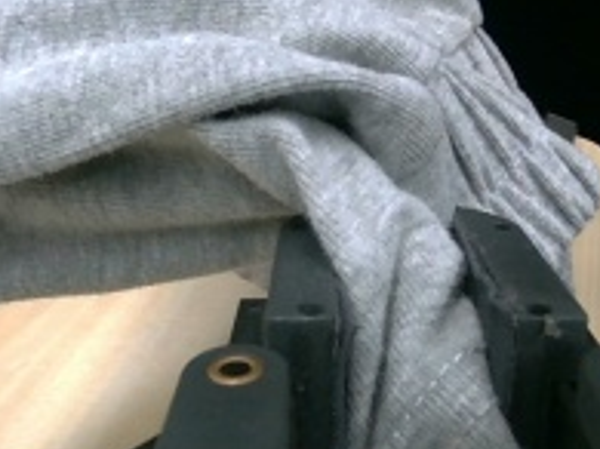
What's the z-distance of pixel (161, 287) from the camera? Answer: approximately 12 inches
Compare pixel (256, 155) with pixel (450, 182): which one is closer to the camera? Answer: pixel (256, 155)
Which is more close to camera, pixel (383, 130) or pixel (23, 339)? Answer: pixel (383, 130)
